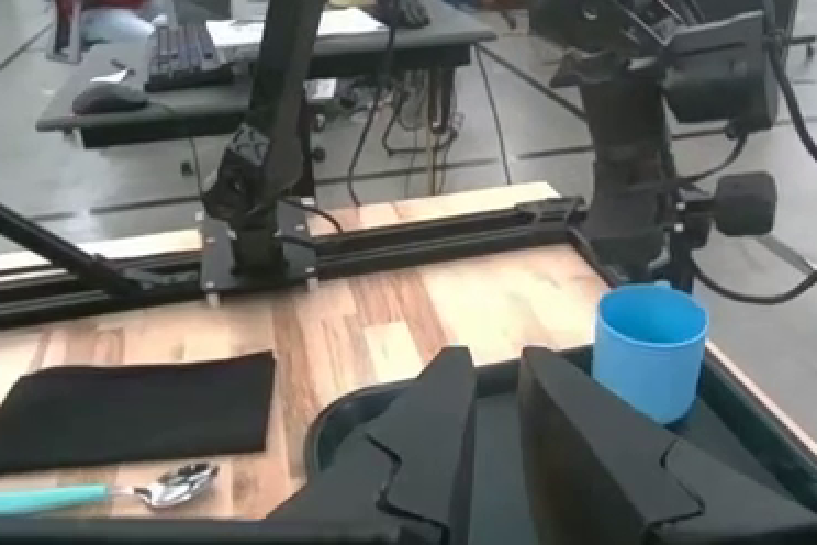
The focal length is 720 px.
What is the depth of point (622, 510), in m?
0.07
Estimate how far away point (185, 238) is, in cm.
90.0
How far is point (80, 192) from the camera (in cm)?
302.0
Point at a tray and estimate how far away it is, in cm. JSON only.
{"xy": [728, 425], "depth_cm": 57.0}
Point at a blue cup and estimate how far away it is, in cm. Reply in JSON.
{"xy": [651, 321], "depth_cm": 59.3}
